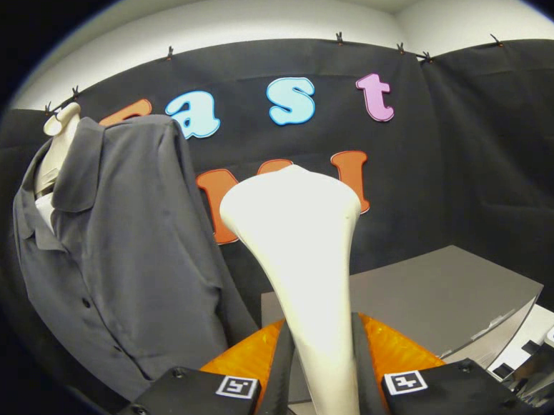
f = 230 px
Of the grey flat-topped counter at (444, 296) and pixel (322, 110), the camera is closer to the grey flat-topped counter at (444, 296).
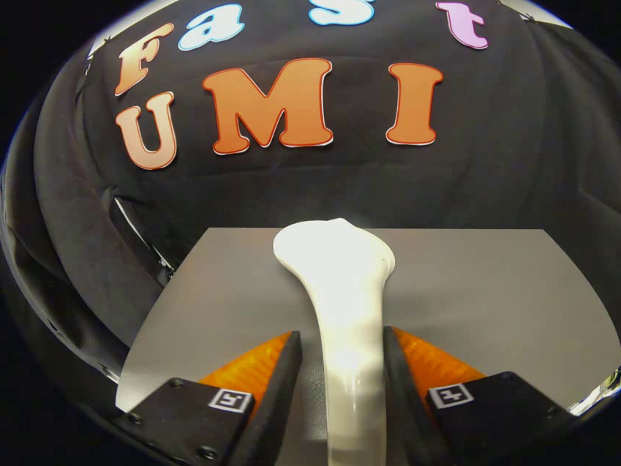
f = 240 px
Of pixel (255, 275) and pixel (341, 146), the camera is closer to pixel (255, 275).
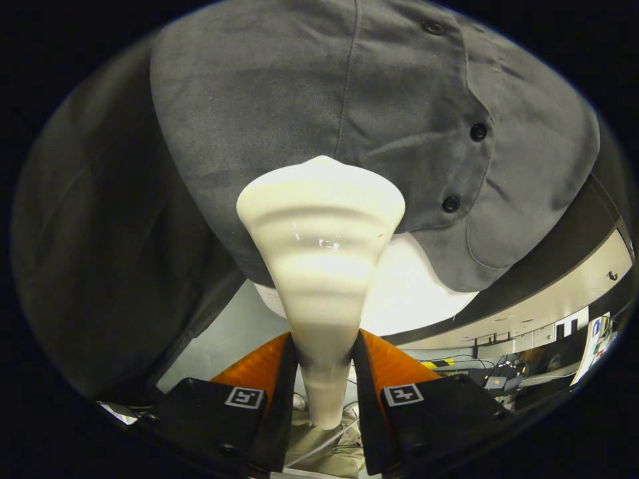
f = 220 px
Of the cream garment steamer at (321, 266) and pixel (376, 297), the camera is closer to the cream garment steamer at (321, 266).
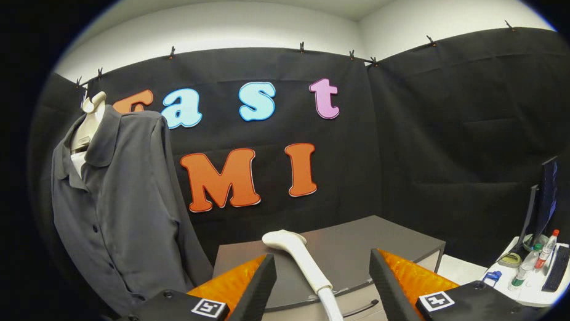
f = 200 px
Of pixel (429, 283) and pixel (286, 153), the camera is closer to pixel (429, 283).
